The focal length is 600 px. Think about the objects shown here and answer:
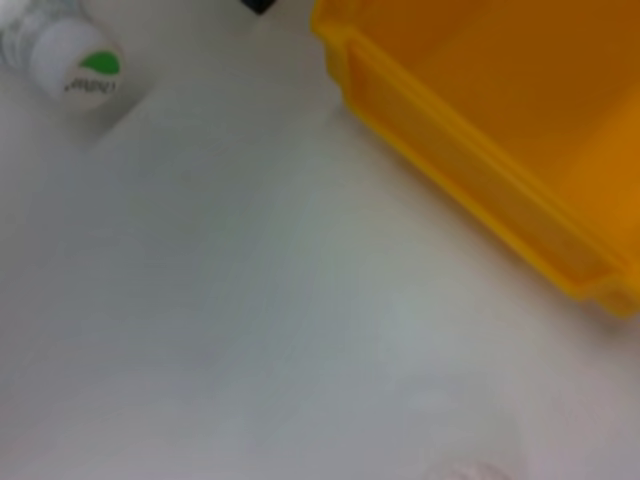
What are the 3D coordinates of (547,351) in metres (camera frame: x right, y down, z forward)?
(0.081, 0.041, 0.225)

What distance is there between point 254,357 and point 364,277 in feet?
0.171

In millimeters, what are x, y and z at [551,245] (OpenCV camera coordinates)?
(71, 1, 191)

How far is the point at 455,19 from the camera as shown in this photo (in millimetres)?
260

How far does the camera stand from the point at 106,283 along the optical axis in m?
0.240

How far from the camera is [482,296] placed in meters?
0.232

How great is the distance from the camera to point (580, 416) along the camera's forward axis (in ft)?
0.716

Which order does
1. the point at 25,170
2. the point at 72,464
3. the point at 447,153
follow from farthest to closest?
1. the point at 25,170
2. the point at 72,464
3. the point at 447,153

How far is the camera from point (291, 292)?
23.6cm

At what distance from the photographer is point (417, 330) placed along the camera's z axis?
22.9 cm

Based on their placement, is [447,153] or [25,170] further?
[25,170]

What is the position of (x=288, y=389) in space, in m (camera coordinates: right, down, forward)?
(-0.014, 0.055, 0.225)

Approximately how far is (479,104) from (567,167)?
4.4cm

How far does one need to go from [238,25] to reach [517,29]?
122 millimetres

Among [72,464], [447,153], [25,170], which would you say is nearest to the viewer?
[447,153]

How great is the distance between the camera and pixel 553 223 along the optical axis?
177 millimetres

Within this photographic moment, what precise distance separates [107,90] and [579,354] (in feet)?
0.678

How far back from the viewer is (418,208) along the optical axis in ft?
0.800

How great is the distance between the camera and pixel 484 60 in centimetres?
25.9

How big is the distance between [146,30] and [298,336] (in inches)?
6.09

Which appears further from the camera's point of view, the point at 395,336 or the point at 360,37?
the point at 395,336

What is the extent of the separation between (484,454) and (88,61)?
0.661 ft

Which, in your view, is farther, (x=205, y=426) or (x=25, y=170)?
(x=25, y=170)
